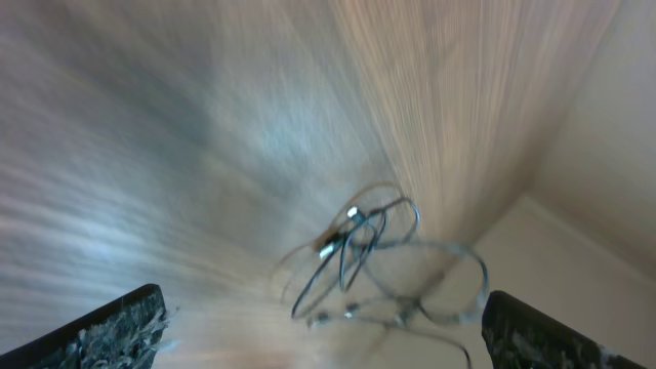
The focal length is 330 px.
Find the distance between point x=325, y=241 and the table at x=205, y=122. In millimeters, please.
approx 173 millimeters
Find the distance between point x=374, y=287 and point x=566, y=89. In millimeters, please.
approx 431 millimeters
Find the distance between point x=429, y=304 and point x=547, y=158. In millimeters, please.
approx 518 millimeters
Find the distance between point x=16, y=31 and point x=268, y=39. In millimeters, please.
approx 76 millimeters
